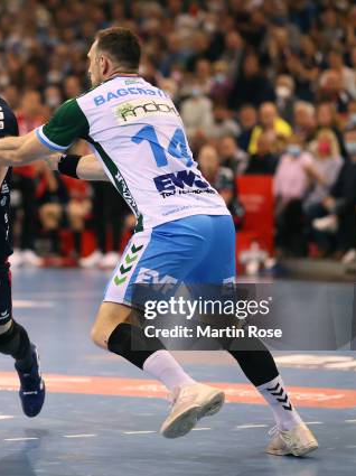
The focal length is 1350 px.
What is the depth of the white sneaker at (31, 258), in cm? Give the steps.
Opposite edges: (20, 258), (42, 258)
Physical size parallel to the image plane ≈ 33.6 cm
Size in the image = 42 - 20 = 22 px
Distance = focal length × physical size / size in the image = 1350 × 33.6 / 22 = 2061.8 cm
